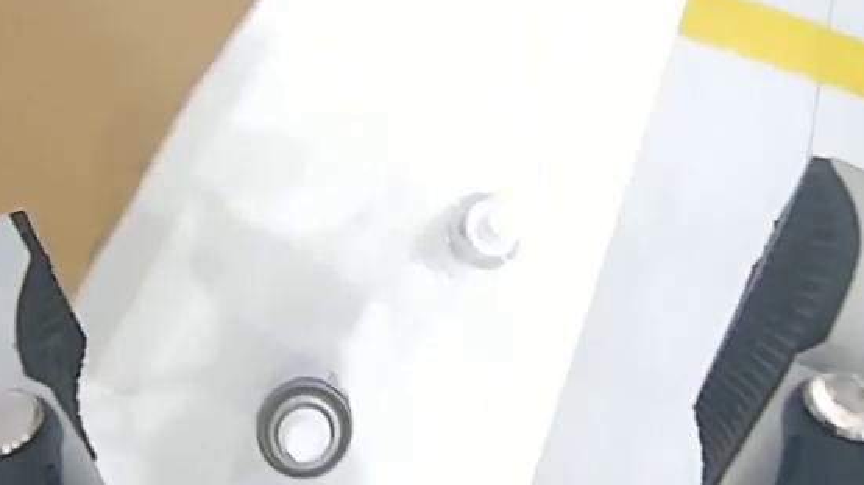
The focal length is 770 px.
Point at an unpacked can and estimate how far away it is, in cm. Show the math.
Pixel: (306, 423)
Edges: (304, 378), (304, 477)
Size in pixels = 477 − 378 = 99 px
Physical size ≈ 5.2 cm
Distance = focal length × physical size / size in pixels = 770 × 5.2 / 99 = 40.4 cm
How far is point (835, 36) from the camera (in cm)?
117.7
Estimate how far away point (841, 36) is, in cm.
118.0
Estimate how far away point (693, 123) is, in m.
1.096
